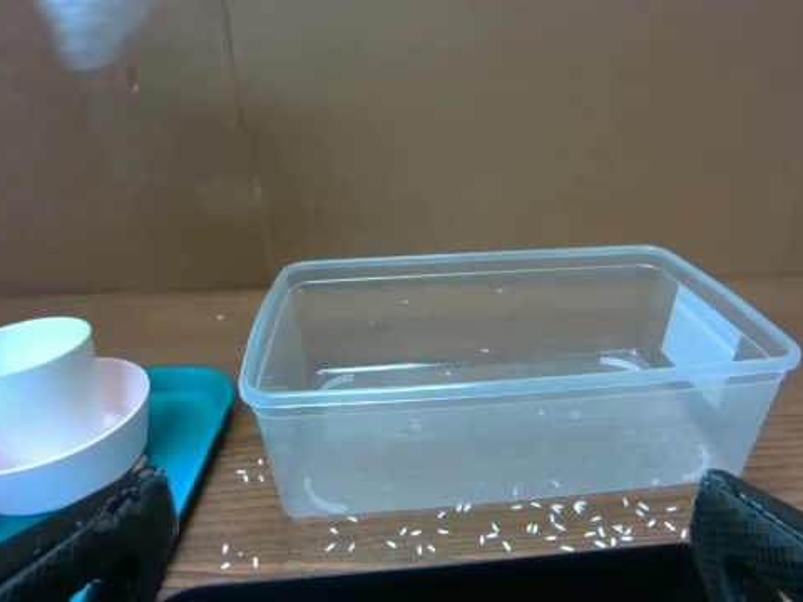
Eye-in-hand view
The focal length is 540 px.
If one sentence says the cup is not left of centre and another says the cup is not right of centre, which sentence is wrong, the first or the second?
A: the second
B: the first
B: the first
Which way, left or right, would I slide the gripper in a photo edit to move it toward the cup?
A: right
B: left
B: left
